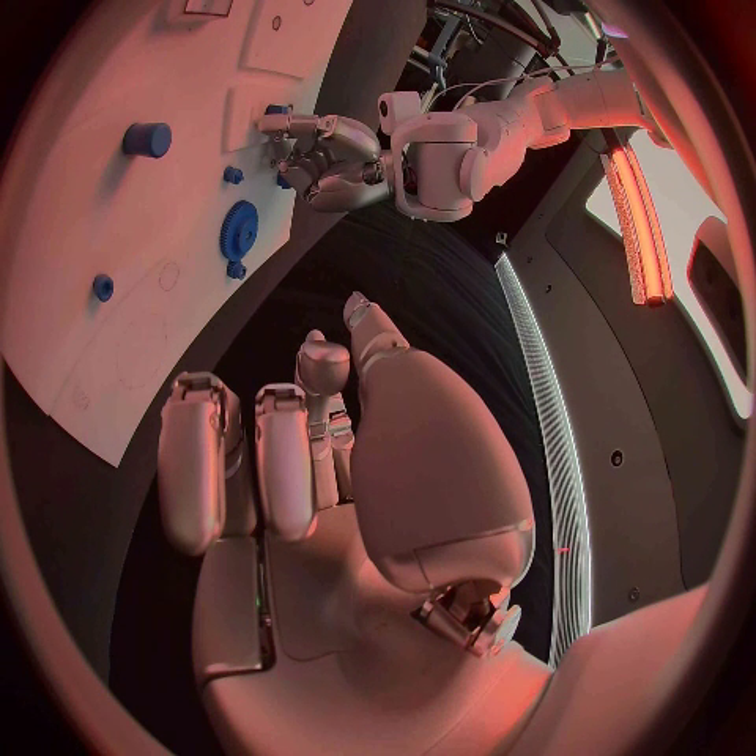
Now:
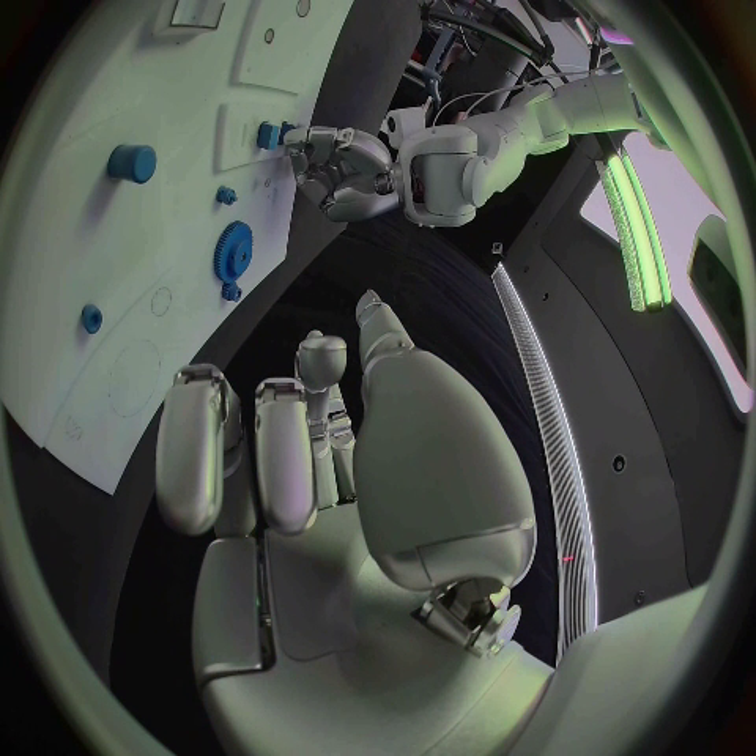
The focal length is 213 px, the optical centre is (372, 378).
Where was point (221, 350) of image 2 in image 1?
[225, 328]
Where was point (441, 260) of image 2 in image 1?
[444, 248]
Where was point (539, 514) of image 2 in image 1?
[537, 507]
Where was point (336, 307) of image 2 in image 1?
[339, 293]
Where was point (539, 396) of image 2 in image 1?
[539, 385]
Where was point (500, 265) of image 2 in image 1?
[503, 255]
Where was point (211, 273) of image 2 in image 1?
[218, 250]
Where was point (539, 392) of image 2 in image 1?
[539, 382]
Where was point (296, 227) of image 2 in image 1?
[300, 209]
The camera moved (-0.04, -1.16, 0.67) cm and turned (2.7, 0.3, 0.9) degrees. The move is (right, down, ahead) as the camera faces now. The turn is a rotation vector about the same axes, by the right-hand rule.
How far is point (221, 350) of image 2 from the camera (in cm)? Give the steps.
Match in image 1: (225, 328)
Lens distortion: too large to triangulate
Depth by eye ≈ 28.5 cm
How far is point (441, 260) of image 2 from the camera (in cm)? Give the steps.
Match in image 1: (444, 248)
Lens distortion: too large to triangulate
Depth by eye ≈ 181.5 cm
